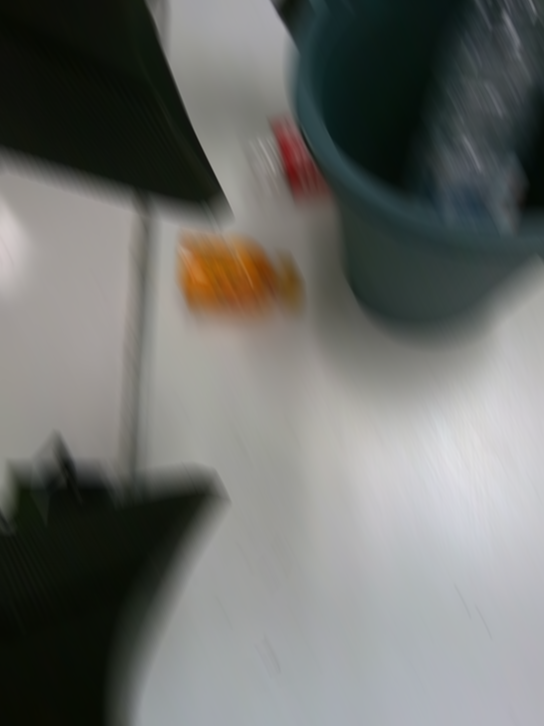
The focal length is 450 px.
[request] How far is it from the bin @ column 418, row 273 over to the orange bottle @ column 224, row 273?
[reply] 20.3 cm.
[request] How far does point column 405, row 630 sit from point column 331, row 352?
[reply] 26.0 cm.
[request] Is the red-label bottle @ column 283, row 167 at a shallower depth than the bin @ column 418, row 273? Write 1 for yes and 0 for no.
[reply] 0
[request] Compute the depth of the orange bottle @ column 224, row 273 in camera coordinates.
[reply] 43.3 cm.
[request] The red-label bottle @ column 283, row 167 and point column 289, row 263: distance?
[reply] 11.5 cm.
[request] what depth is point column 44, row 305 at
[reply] 52.8 cm.
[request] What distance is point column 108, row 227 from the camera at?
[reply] 54.2 cm.
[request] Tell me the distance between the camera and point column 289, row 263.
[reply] 45.4 cm.
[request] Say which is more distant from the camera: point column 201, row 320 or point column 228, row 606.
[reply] Point column 201, row 320.
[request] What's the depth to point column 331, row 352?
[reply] 45.7 cm.
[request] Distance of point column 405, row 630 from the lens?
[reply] 38.1 cm.
